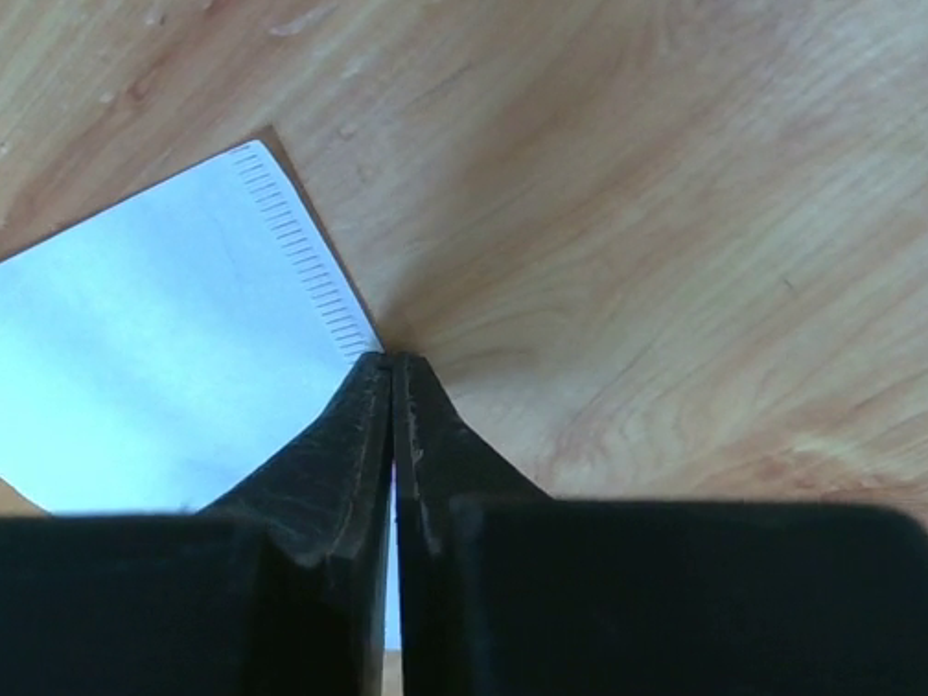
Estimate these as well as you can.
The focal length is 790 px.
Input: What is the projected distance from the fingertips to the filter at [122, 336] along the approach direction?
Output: 12 mm.
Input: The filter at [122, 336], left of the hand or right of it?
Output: Left.
